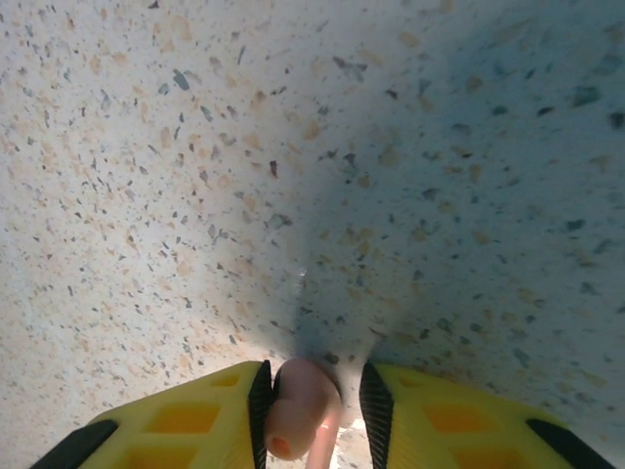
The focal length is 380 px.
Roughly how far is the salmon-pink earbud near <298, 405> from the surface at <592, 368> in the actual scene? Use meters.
approximately 0.058 m

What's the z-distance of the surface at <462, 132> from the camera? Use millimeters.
approximately 64 mm

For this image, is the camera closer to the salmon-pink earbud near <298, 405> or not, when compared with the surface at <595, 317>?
no

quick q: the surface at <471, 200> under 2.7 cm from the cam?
no

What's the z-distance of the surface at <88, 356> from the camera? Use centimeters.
approximately 15.0 cm

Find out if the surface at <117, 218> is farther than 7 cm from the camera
yes

